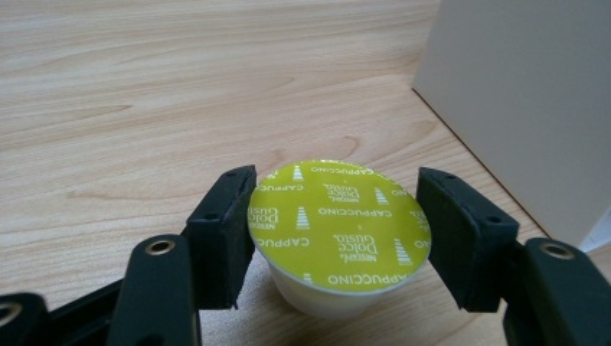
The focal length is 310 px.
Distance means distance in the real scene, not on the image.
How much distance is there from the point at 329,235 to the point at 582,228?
0.118 metres

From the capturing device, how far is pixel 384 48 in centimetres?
23.4

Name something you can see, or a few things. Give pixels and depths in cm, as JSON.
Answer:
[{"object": "capsule", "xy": [339, 231], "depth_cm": 7.2}]

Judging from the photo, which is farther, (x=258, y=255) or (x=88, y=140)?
(x=88, y=140)

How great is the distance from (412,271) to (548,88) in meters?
0.107

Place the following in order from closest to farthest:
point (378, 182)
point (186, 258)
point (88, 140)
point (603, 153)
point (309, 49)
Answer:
point (186, 258), point (378, 182), point (603, 153), point (88, 140), point (309, 49)

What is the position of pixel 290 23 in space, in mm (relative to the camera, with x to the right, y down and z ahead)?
(-12, -120, 250)

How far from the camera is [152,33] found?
9.08 inches

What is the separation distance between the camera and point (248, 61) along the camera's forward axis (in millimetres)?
214

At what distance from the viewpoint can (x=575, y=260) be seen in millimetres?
60

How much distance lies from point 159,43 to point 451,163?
20.9 cm

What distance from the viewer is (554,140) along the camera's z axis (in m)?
0.126

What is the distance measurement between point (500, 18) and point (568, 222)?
9.1 cm

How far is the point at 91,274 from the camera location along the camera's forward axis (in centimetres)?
11.8

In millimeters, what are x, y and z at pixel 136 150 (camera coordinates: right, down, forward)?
(-86, -12, 159)

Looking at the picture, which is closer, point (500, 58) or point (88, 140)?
point (500, 58)

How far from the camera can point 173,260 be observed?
0.201ft

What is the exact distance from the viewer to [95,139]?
0.532 ft
